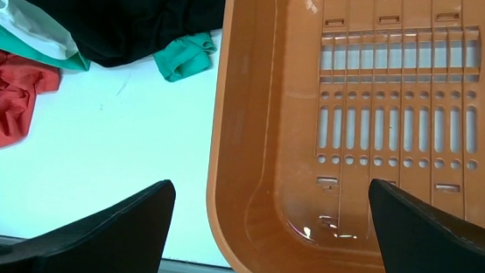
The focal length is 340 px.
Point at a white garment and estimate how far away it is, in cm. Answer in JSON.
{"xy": [25, 21], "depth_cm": 40.0}
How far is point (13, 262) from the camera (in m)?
0.062
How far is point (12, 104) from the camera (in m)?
0.532
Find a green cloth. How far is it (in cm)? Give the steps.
Position in the image: (186, 57)
Edge pixels: (158, 67), (213, 45)
Size in pixels = √((213 − 158)² + (67 − 45)²) = 59 px
Real size ≈ 8.6 cm
Distance = focal length × real size ÷ size in pixels = 340 × 8.6 ÷ 59 = 49.6 cm
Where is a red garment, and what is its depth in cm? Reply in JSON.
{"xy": [20, 78], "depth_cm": 51.0}
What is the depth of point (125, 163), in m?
0.485
